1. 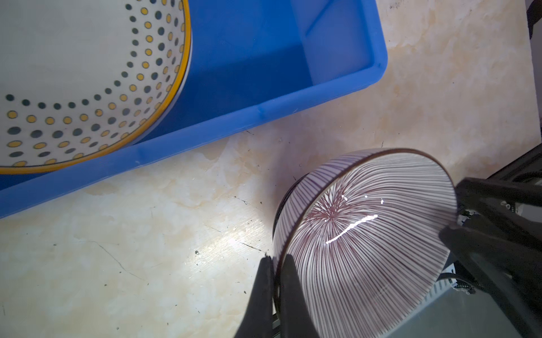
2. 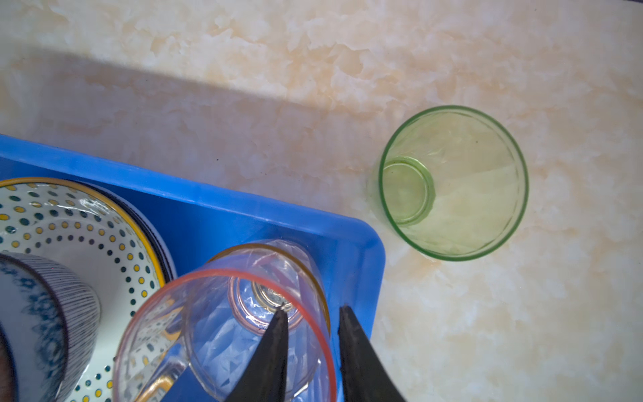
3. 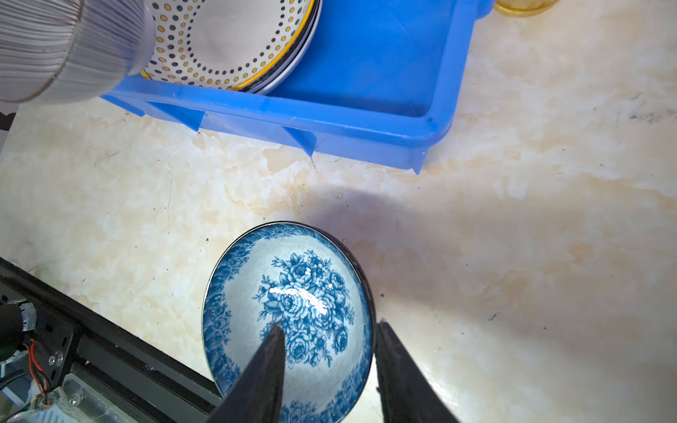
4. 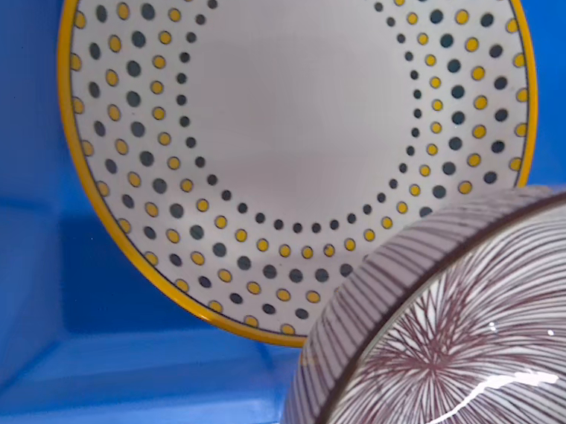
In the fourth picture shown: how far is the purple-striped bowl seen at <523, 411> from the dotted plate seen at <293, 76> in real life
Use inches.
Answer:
6.3in
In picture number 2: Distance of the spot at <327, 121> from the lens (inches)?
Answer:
8.9in
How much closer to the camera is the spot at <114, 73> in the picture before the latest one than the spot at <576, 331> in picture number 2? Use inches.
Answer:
2.3in
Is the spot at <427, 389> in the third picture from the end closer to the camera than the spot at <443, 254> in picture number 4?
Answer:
no
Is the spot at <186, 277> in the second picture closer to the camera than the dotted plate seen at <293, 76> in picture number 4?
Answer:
yes
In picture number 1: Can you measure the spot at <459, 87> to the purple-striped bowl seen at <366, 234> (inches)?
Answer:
12.3in
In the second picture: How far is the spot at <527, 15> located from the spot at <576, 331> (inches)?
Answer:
11.2in
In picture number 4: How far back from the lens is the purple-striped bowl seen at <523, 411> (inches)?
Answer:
5.7in
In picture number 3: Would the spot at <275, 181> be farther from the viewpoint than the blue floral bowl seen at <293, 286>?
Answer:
yes
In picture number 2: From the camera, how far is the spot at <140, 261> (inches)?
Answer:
7.4in
